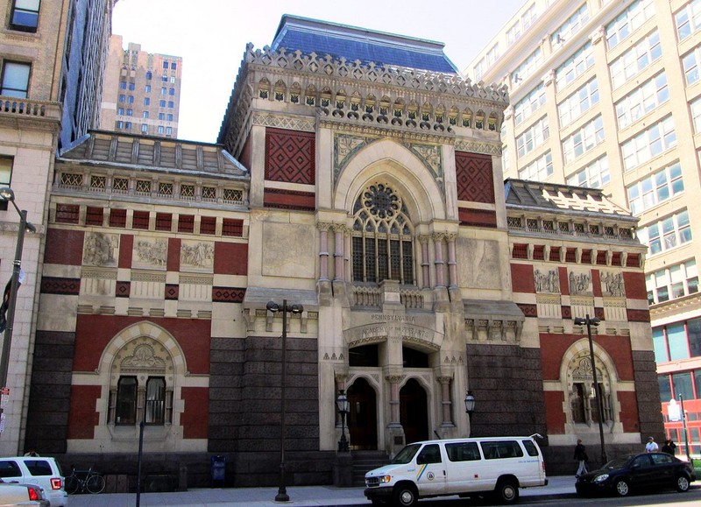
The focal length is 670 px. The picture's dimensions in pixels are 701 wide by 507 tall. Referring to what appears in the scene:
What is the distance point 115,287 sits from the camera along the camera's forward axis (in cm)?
2798

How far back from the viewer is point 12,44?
29.0 metres

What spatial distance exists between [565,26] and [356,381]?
169 feet

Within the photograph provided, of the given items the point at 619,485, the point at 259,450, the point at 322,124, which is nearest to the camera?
the point at 619,485

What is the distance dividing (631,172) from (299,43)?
32.4m

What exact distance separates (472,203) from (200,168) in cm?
1354

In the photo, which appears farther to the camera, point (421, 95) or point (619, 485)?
point (421, 95)

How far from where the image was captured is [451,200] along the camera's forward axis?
33125 mm

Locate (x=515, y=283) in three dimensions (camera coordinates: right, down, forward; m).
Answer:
(8.35, 1.51, 33.94)

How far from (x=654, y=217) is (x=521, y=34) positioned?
31.4m

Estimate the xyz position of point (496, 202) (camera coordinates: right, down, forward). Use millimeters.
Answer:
(7459, -2598, 34312)

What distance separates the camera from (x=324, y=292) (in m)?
29.8

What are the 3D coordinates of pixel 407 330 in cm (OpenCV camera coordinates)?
(257, 351, 3053)

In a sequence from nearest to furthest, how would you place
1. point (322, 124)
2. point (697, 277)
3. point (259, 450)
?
point (259, 450) < point (322, 124) < point (697, 277)

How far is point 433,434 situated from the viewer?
30.3 metres

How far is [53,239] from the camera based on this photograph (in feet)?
90.7

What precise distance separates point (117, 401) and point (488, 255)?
18.4 m

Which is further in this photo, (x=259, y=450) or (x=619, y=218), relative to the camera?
(x=619, y=218)

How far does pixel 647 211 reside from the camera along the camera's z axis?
177 feet

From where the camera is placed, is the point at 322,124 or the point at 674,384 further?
the point at 674,384

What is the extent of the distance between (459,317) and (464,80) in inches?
532

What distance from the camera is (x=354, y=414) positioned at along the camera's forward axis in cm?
3039

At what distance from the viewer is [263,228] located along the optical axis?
3025cm
